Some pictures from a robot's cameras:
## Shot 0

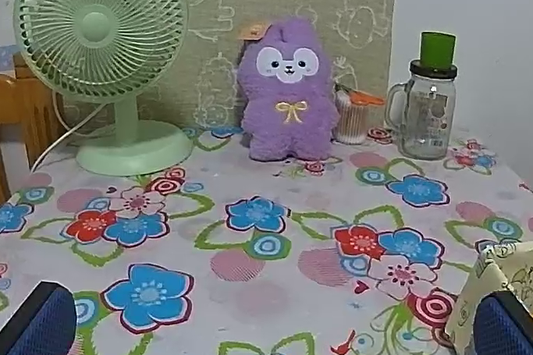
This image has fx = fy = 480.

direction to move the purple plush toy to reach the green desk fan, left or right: left
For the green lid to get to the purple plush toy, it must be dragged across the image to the left.
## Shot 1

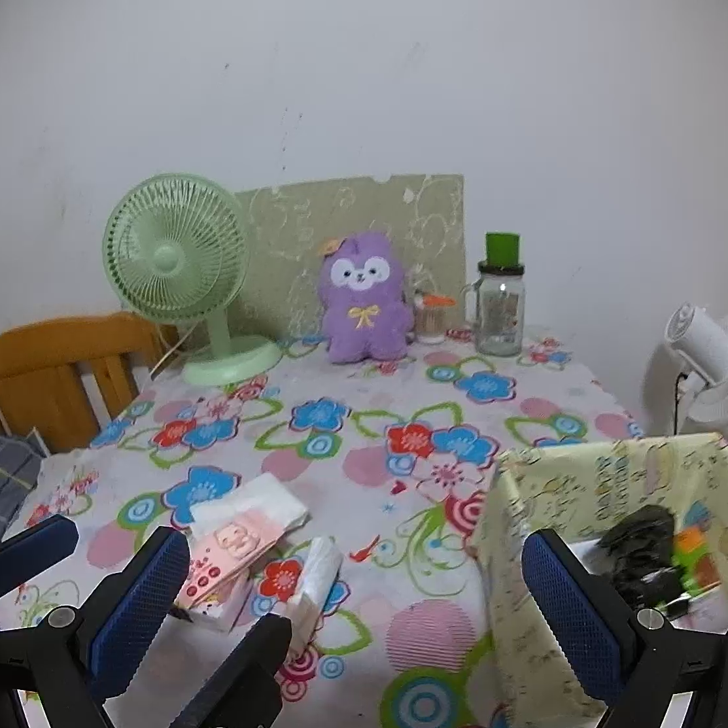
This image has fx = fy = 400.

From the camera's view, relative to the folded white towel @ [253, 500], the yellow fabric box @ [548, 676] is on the right.
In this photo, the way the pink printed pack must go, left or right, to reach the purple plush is right.
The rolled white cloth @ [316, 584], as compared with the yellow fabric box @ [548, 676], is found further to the left in the image.
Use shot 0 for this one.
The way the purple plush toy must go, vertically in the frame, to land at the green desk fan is up.
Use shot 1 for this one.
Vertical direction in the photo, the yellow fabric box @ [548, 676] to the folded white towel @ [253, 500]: up.
